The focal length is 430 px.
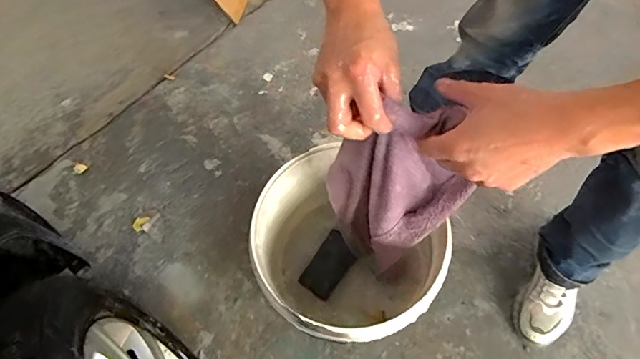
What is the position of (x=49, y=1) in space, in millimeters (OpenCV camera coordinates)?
(-890, -588, 1413)

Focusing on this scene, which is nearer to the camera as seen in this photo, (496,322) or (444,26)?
(496,322)

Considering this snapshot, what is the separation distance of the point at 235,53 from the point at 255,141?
31.3 cm

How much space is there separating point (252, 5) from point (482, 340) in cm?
114.9

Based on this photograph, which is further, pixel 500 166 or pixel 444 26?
pixel 444 26

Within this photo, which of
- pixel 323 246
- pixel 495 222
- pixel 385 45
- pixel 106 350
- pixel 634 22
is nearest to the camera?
pixel 385 45

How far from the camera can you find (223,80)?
4.041 feet

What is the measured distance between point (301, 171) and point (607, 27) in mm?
1019

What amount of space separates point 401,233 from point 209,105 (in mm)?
766

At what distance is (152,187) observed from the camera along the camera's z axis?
42.66 inches

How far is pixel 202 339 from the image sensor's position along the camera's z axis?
3.060 ft

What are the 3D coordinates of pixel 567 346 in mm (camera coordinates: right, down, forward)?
(514, 348, 892)

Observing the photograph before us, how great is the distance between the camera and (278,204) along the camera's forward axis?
2.463ft

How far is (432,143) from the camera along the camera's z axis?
1.287ft

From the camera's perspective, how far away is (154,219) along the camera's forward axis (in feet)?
3.442

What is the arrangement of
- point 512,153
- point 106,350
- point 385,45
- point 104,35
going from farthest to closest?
point 104,35 > point 106,350 > point 385,45 > point 512,153

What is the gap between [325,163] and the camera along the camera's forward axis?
30.29 inches

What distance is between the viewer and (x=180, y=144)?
1.140 metres

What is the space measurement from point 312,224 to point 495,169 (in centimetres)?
54.8

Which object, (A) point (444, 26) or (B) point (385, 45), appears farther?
(A) point (444, 26)

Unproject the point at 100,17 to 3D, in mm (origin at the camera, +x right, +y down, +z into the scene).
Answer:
(-694, -513, 1358)

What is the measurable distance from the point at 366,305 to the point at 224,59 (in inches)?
32.79

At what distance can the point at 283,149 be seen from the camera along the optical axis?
3.651ft
